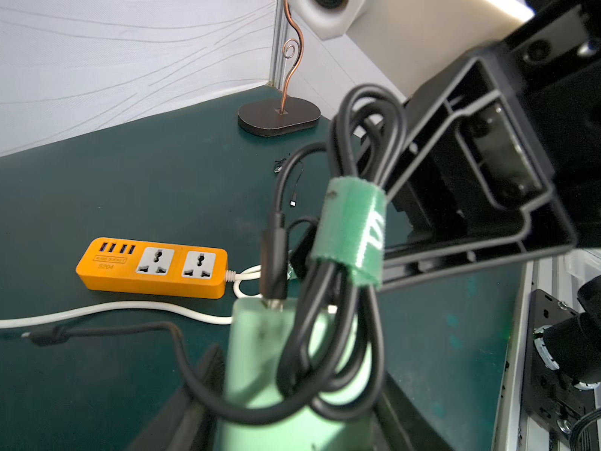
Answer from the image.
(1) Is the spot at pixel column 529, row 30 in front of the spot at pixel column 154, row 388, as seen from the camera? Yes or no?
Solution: Yes.
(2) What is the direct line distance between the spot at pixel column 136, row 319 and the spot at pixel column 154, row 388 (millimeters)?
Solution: 71 millimeters.
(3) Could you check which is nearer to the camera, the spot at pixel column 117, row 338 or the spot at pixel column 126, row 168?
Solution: The spot at pixel column 117, row 338.
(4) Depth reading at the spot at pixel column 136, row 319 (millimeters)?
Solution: 270 millimeters.
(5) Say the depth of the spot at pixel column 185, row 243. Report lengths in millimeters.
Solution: 341 millimeters.
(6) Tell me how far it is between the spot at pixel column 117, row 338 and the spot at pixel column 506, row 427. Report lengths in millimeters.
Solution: 418 millimeters.
